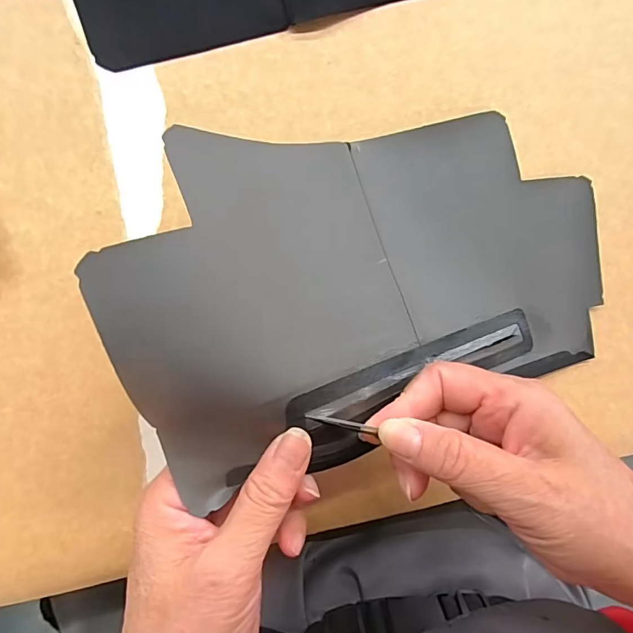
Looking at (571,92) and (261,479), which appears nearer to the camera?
(261,479)

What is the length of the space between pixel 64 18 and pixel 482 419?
293 mm

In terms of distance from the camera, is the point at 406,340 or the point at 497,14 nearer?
the point at 406,340

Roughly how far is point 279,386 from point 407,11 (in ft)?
0.76

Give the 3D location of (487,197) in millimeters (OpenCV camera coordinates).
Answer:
(105, -73, 275)

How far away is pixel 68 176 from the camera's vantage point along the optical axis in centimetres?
24.4

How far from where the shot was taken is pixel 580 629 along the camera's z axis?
20.7 cm

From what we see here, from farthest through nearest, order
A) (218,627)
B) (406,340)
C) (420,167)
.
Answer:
(420,167)
(406,340)
(218,627)

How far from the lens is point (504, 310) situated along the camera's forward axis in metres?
0.28

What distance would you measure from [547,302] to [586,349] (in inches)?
1.62

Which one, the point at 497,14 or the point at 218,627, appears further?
the point at 497,14

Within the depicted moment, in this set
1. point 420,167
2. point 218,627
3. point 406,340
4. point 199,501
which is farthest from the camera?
point 420,167

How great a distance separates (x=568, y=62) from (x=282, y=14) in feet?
0.59

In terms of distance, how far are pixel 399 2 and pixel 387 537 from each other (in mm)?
330

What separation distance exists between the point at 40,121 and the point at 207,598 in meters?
0.24

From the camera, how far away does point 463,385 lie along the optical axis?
0.665 feet

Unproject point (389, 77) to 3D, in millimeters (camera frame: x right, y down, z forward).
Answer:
(43, -142, 266)

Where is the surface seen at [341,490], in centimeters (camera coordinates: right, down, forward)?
(1.6, 10.8, 27.5)

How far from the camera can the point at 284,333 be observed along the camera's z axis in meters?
0.19

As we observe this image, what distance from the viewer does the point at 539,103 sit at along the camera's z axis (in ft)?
0.91

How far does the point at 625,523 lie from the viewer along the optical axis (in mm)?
166

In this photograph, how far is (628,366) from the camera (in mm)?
293

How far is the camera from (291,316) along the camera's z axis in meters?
0.20
